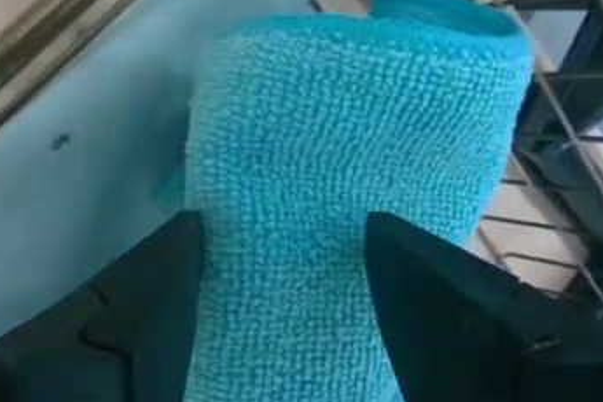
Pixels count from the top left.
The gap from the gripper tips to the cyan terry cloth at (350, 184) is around 15 millimetres.
